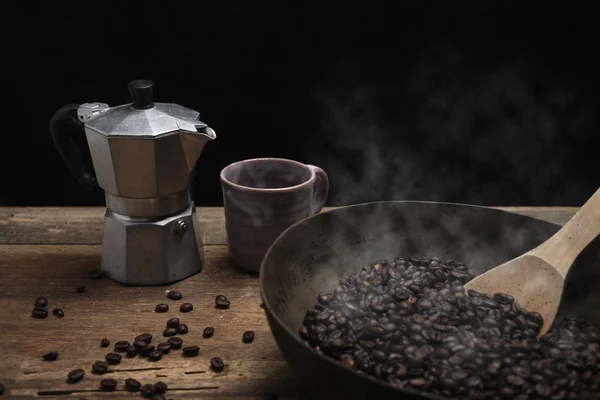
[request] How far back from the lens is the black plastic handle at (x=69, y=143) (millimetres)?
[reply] ~922 millimeters
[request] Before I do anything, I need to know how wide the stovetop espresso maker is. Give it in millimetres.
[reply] ~108 millimeters
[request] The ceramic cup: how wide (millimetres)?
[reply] ~89 millimeters
